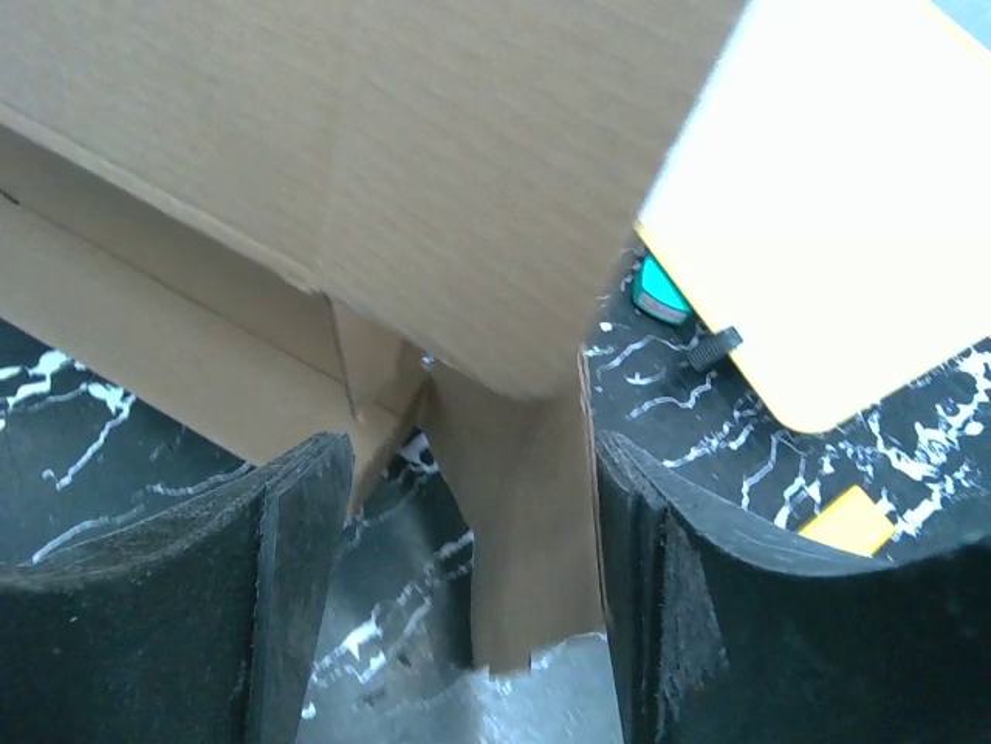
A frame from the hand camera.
1. If a pan meant to centre the box at pixel [270, 202] went the right way but far too far, which edge of the view would the box at pixel [270, 202] drift toward, right or left?
right
2. If the yellow block at pixel [852, 526] were slid sideways to the farther side edge of the photo, which edge would it reach, right or left?
left
3. If you stood in front of the camera, facing it, which way, right or left, would you turn your head to look straight at the box at pixel [270, 202]?
right
